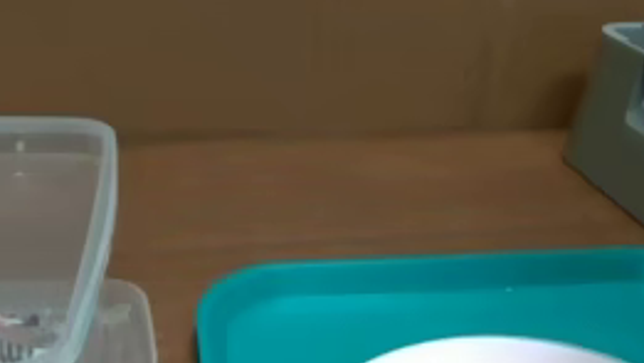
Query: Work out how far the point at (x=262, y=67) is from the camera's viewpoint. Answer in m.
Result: 0.61 metres
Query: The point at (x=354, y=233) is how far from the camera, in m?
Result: 0.50 metres
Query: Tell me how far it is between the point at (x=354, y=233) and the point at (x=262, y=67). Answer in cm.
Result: 17 centimetres
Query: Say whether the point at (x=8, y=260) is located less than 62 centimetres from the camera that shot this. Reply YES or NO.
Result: YES
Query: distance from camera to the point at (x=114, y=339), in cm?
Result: 38 centimetres
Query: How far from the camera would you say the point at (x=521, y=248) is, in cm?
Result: 50 centimetres
